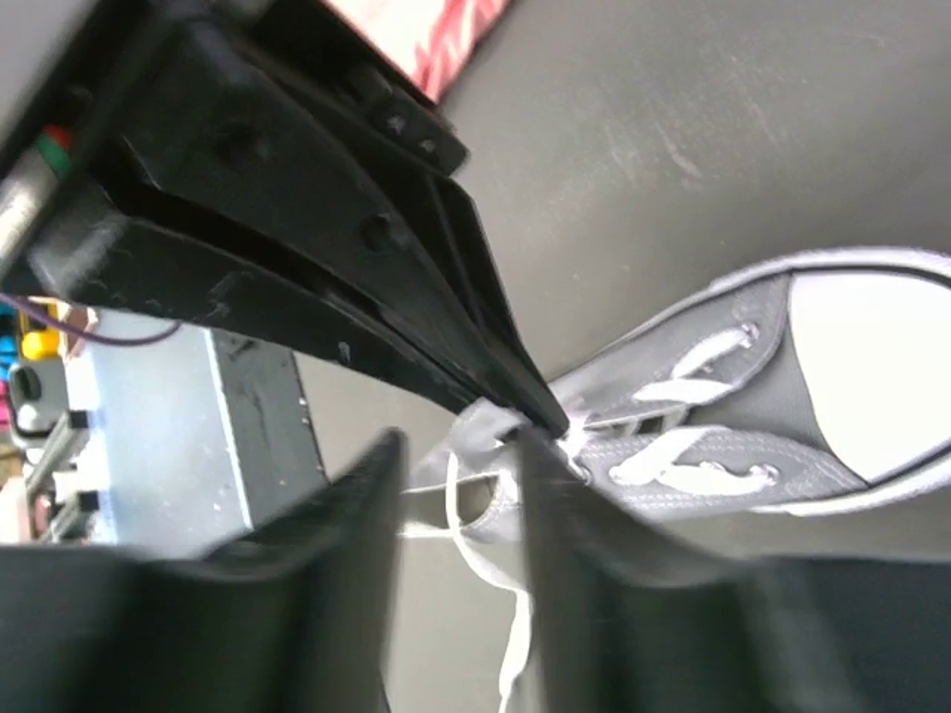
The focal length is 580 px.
1. how far is the shoe away from the gripper tips
Report lengths in millimetres.
Roughly 114 mm.
2. What is the projected distance from the fingertips to the pink cloth at pixel column 427, row 37 along the approach direction? Report lengths in millimetres.
Roughly 273 mm.
3. Is the pink cloth at pixel column 427, row 37 sitting left or right of the fingertips?
Left.
